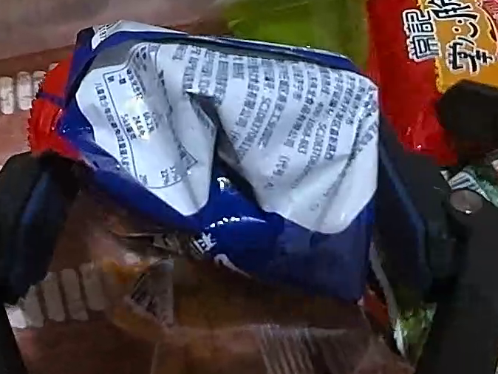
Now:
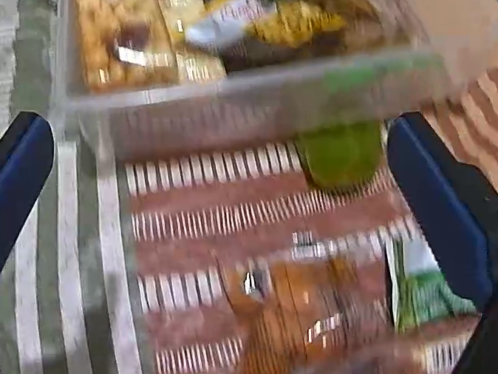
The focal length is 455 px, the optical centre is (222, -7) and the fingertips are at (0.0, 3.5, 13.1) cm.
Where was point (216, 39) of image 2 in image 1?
out of view
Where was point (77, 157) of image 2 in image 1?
out of view
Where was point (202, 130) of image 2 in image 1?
[69, 16]
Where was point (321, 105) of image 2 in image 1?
out of view
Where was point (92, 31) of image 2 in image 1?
out of view
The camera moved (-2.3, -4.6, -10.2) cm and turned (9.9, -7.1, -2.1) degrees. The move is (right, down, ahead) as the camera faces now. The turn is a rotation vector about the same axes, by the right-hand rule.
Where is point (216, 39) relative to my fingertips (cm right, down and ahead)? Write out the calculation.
Match in image 1: out of view, so can't triangulate
Depth ≈ 24.6 cm
Right of the camera = (x − centre x) × depth / focal length = (216 − 222) × 24.6 / 455 = -0.3 cm
Down from the camera = (y − centre y) × depth / focal length = (39 − (-7)) × 24.6 / 455 = 2.5 cm
Offset = (right, down, depth) − fingertips = (-0.3, 2.5, 24.6) − (0.0, 3.5, 13.1) = (-0.3, -1.0, 11.5) cm
Between the fingers? no
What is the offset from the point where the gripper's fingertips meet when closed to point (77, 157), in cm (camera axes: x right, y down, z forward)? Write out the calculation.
Match in image 1: out of view, so can't triangulate
Depth ≈ 24.7 cm
Right of the camera ≈ -8.6 cm
Down from the camera ≈ 9.7 cm
Offset = (right, down, depth) − fingertips = (-8.6, 9.7, 24.7) − (0.0, 3.5, 13.1) = (-8.6, 6.2, 11.6) cm
Between the fingers? no
